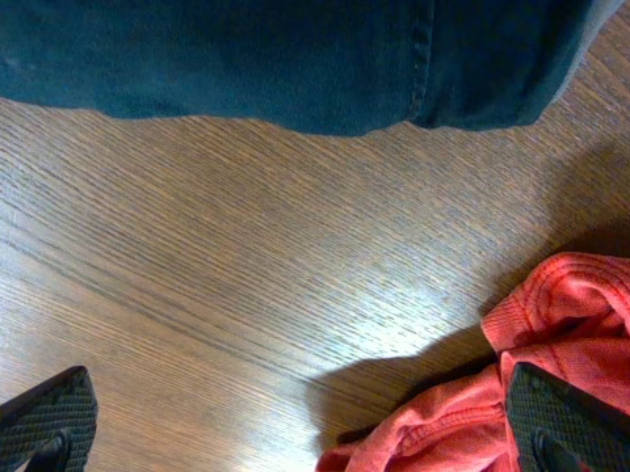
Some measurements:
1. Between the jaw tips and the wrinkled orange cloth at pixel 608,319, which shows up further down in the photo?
the jaw tips
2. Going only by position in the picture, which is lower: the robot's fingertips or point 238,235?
the robot's fingertips
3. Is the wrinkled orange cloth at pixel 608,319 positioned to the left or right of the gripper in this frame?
right
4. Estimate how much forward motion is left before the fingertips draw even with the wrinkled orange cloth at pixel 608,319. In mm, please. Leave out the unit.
58
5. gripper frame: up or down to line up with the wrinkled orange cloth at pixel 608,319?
down
